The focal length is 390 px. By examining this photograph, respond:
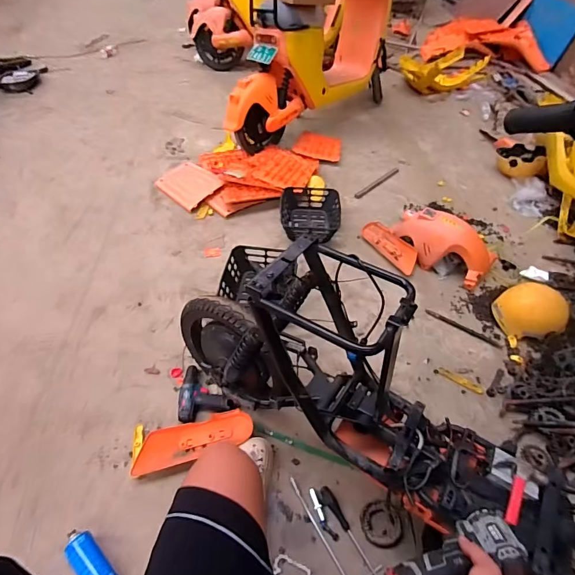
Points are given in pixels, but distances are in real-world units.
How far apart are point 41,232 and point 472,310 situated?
6.817 feet

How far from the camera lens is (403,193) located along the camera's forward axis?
2332 millimetres

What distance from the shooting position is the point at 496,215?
237.3 cm

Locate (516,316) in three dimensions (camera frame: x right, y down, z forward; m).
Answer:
(0.948, 0.119, 1.597)

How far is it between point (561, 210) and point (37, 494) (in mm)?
2831

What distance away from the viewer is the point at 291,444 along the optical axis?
118.9 cm

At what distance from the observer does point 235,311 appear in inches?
39.44

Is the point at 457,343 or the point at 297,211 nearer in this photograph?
the point at 457,343

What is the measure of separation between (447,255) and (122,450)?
4.944 feet

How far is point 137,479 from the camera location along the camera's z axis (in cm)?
108.5

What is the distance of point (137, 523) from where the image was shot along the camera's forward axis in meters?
1.03

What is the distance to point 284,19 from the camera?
2.13 meters

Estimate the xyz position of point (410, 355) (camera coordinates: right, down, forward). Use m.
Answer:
(0.475, 0.260, 1.486)

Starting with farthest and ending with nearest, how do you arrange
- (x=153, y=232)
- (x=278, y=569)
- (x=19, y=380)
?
(x=153, y=232) > (x=19, y=380) > (x=278, y=569)

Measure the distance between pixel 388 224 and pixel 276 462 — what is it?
1419 mm

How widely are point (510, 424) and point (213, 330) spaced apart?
3.406ft

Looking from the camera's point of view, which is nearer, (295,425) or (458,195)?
(295,425)

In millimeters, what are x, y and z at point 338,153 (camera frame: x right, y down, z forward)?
(335, -882, 2583)

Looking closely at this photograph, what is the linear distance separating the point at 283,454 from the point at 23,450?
2.559 feet

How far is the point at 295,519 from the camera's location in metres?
1.04

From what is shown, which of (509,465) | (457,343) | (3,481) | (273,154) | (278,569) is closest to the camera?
(509,465)

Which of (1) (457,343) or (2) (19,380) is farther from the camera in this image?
(1) (457,343)

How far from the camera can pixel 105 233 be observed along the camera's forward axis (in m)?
1.96
